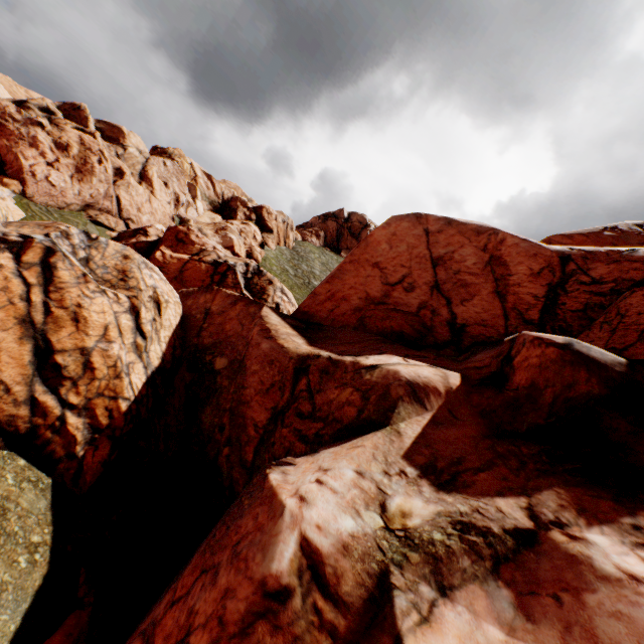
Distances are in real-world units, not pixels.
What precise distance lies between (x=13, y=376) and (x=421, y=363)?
13.8 meters

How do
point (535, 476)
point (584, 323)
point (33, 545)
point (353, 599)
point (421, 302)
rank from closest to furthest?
point (353, 599) < point (535, 476) < point (33, 545) < point (584, 323) < point (421, 302)

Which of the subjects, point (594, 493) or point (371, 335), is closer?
point (594, 493)

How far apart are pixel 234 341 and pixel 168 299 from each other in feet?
13.0

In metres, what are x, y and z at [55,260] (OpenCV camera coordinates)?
(-9.62, -2.24, 11.64)

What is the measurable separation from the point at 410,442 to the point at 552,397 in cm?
490

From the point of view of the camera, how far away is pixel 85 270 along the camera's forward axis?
12.5 metres

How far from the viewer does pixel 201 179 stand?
48.4 metres

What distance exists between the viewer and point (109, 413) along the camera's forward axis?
37.7ft

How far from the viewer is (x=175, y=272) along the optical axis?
846 inches

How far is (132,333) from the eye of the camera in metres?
13.4

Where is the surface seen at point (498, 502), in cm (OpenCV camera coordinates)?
(384, 393, 700)

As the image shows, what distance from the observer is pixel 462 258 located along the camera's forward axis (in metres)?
21.1

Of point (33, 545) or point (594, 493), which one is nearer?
point (594, 493)

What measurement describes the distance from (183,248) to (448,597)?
23.6m

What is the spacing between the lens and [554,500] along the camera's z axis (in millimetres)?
6875

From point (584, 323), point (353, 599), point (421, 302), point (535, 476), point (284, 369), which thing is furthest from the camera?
point (421, 302)

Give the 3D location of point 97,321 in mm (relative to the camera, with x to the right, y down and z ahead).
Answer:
(-8441, -19, 12086)

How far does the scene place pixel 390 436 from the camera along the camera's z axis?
9.00 m

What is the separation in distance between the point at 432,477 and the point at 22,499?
11288mm

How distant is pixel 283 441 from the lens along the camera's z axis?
11117 millimetres

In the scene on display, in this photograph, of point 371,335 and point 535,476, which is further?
point 371,335

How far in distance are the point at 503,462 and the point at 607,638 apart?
394 centimetres
